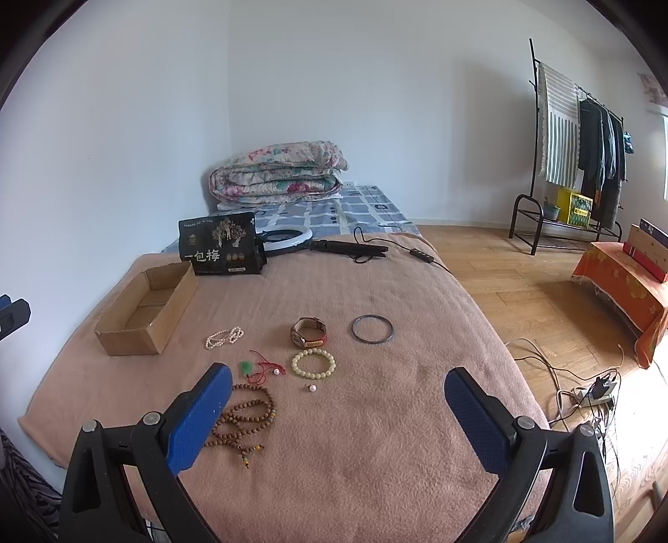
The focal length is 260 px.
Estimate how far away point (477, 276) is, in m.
1.196
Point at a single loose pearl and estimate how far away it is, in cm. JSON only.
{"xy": [312, 389], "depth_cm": 32.2}
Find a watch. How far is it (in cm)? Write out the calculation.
Position in the image: (308, 332)
Edge pixels: (289, 334), (326, 331)
Apparent size = sqrt((326 - 289)**2 + (334 - 331)**2) = 37 px
True size ~ 6.3 cm
Depth = focal length * true size / apparent size = 260 * 6.3 / 37 = 44.3 cm
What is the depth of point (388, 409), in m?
0.294
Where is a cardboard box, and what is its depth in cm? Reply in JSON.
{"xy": [146, 309], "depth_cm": 48.1}
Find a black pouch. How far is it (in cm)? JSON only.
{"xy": [218, 249], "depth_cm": 59.2}
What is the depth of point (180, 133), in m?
0.891
